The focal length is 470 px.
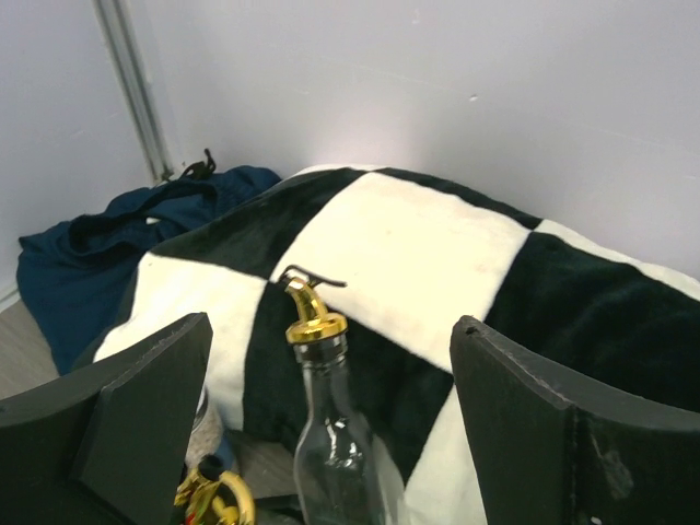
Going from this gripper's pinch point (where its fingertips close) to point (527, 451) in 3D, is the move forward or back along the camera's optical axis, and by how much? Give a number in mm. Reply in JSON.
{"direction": "back", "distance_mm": 57}

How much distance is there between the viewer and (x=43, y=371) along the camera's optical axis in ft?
1.622

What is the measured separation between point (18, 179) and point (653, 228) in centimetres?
73.0

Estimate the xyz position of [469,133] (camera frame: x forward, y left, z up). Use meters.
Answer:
(0.475, -0.119, 0.128)

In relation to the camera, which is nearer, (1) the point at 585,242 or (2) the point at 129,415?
(2) the point at 129,415

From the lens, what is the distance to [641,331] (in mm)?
297

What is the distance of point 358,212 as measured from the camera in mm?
371

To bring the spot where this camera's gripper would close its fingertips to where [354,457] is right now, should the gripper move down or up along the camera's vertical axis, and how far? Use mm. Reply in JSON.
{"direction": "down", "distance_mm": 95}

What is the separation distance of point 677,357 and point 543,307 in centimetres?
8.1

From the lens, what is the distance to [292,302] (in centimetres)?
33.8

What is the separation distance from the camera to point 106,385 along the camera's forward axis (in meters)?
0.087

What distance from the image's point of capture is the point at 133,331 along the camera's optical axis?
41.2 cm

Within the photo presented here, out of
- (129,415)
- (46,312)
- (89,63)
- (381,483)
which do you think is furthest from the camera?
(89,63)

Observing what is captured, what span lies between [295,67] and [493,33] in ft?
0.735

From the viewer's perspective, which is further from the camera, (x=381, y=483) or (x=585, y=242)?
(x=585, y=242)

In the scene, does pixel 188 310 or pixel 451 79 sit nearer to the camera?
pixel 188 310

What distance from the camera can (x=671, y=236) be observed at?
0.431 metres

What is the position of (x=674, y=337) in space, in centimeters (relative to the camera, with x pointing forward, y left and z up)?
(29.6, -20.1, -4.7)

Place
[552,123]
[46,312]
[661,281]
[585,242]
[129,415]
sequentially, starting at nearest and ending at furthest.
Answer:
[129,415], [661,281], [585,242], [552,123], [46,312]

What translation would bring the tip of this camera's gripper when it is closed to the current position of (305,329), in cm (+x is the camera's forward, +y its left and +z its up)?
(12.0, 1.8, -1.8)

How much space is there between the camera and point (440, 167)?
516 mm

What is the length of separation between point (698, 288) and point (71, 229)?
64.6cm

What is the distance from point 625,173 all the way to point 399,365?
0.279 metres

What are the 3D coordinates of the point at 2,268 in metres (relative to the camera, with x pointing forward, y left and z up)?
(0.625, 0.474, -0.008)

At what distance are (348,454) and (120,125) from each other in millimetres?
630

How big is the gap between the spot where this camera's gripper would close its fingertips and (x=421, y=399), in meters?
0.174

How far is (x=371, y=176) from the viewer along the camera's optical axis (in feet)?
1.375
